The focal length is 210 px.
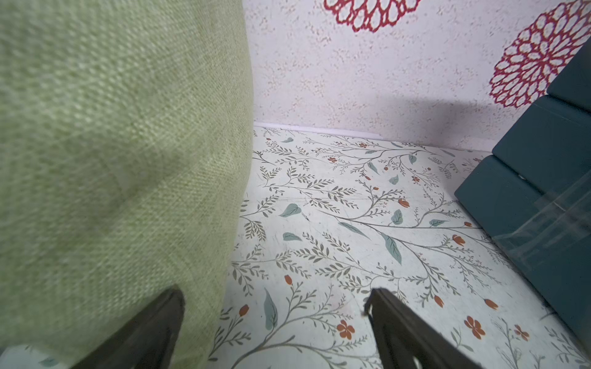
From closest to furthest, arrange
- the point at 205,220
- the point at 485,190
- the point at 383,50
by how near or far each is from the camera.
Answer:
the point at 205,220 → the point at 485,190 → the point at 383,50

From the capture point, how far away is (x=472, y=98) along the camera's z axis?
0.423 meters

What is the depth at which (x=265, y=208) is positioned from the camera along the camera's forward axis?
26.7 centimetres

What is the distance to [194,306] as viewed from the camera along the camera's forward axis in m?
0.118

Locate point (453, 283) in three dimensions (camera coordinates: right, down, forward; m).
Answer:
(0.187, 0.102, 0.222)

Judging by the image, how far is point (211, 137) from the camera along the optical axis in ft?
0.377

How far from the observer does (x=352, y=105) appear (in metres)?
0.437

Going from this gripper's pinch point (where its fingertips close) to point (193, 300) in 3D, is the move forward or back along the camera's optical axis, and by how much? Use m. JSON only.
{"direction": "forward", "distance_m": 0.021}

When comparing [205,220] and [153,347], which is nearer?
[153,347]

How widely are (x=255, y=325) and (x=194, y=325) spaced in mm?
72

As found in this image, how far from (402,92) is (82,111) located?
496 mm

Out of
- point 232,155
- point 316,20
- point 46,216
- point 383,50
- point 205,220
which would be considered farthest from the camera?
point 383,50

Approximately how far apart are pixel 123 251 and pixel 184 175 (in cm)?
3.7

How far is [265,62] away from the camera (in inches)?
15.38

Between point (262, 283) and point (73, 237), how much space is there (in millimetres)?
160

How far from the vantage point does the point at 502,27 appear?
0.350 meters

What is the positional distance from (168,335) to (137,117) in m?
0.082

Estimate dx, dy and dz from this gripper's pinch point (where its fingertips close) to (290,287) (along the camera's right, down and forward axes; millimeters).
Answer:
(9, 45, 106)

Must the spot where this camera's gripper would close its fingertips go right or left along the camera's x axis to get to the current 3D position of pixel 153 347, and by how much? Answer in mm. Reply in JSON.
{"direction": "left", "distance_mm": 47}

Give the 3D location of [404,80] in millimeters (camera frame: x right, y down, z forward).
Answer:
(242, -190, 406)

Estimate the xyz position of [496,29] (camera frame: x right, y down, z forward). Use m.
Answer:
(0.367, -0.246, 0.352)

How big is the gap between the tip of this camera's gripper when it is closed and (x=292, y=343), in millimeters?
105

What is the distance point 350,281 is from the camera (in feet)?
0.692

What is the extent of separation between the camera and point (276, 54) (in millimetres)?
383

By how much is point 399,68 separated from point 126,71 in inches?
18.04

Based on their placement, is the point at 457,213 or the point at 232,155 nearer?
the point at 232,155
